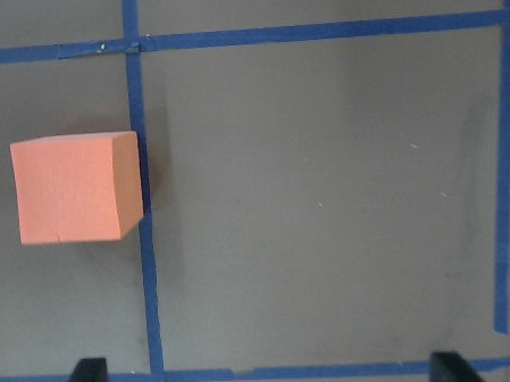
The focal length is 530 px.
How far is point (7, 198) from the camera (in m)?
0.37
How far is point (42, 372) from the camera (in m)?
0.39
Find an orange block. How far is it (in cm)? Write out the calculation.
Location: (78, 181)
Edges: (17, 193), (140, 183)
Span in pixels = sqrt((140 - 17)**2 + (193 - 183)**2) = 123 px
Real span ~ 7.6 cm
Depth = focal length * real span / span in pixels = 530 * 7.6 / 123 = 32.7 cm
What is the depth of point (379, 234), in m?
0.36
